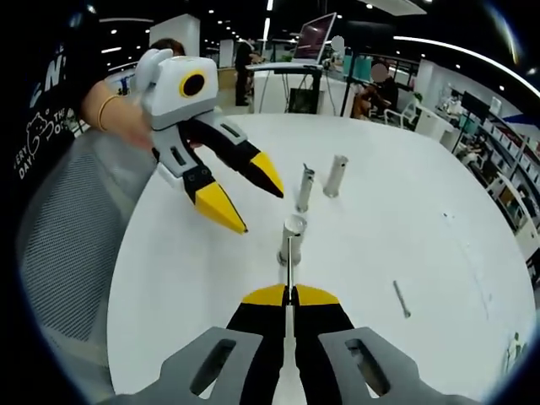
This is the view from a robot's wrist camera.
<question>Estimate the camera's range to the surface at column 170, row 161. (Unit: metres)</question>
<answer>It's 0.127 m away.</answer>
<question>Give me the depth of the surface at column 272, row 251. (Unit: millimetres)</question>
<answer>The depth is 198 mm.</answer>
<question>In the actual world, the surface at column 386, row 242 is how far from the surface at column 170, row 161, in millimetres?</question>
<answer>Around 269 mm.</answer>
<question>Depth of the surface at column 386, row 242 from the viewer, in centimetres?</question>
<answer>21.2 cm from the camera.</answer>
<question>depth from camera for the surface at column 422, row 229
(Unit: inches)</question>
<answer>That's 9.1 in.</answer>
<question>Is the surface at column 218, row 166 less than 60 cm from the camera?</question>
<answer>yes</answer>
